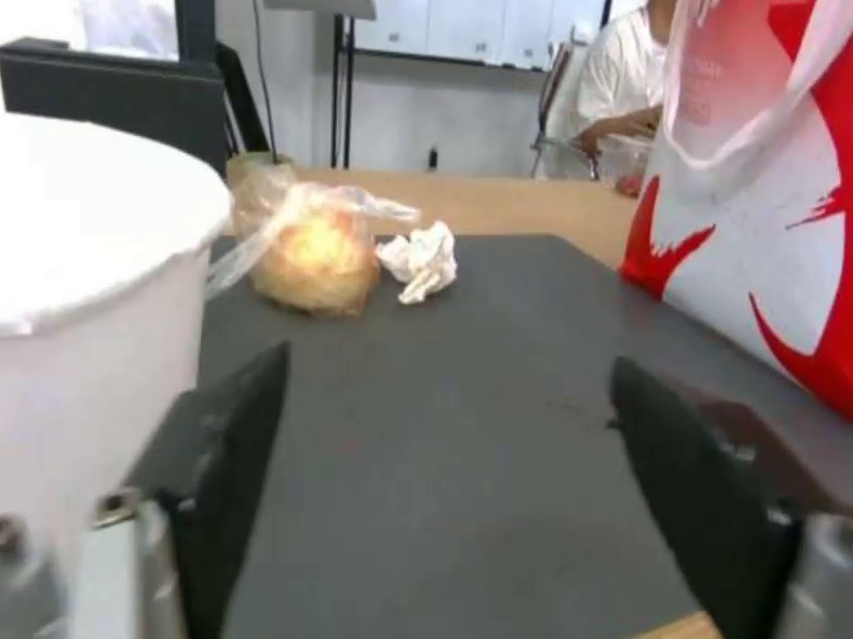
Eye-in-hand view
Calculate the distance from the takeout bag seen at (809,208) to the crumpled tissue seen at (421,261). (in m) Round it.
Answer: ~0.26 meters
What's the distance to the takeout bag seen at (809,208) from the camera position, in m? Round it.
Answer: ~0.33 meters
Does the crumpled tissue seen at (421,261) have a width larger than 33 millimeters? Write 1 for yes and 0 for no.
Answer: 1
